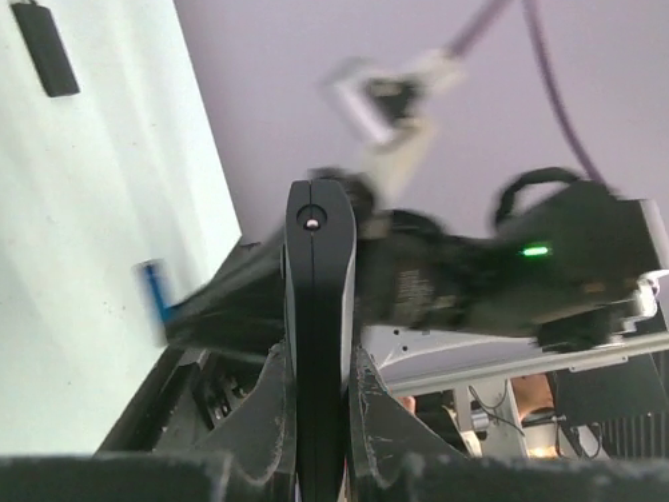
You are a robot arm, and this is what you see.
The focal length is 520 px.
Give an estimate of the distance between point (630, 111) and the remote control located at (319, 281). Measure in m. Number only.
0.829

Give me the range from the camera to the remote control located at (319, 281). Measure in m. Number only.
0.091

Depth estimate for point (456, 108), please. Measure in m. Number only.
0.767

